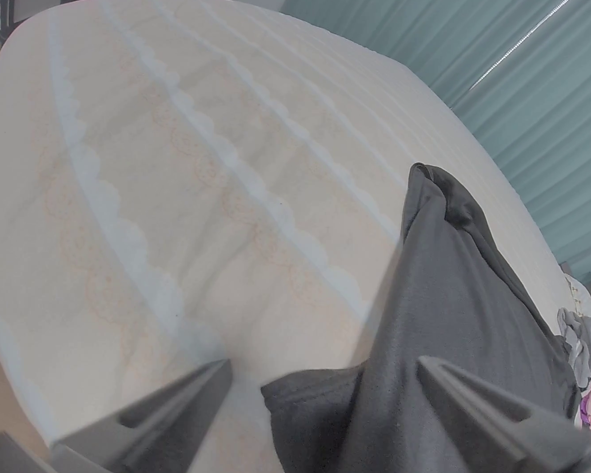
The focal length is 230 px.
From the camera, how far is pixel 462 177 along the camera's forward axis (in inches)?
13.58

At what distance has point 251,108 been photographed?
17.4 cm

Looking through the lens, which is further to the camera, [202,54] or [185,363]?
[202,54]

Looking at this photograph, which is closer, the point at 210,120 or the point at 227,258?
the point at 227,258

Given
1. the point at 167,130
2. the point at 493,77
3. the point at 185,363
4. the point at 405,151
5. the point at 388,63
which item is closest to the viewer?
the point at 185,363

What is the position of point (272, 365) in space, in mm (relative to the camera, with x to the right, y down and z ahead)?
(-11, 56, 92)

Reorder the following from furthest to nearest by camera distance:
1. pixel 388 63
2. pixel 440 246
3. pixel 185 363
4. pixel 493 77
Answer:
pixel 493 77
pixel 388 63
pixel 440 246
pixel 185 363

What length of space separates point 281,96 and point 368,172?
0.362 ft

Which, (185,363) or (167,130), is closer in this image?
(185,363)

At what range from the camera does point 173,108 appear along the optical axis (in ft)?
0.462

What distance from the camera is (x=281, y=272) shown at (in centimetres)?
11.7

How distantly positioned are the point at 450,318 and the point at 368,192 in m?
0.120

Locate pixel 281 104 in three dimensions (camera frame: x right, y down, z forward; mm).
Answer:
(-15, -120, 195)

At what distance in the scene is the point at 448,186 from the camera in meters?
0.219

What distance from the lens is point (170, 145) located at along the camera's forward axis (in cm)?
12.6

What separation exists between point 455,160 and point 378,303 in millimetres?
414

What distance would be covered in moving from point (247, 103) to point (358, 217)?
129 mm

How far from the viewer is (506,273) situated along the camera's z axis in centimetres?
22.5

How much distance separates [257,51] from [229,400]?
33.2 centimetres

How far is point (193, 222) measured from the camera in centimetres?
11.1

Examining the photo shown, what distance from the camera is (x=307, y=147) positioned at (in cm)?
17.7

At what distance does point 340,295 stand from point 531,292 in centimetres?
43.8

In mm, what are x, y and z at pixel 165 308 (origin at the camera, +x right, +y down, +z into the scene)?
(-55, 29, 88)
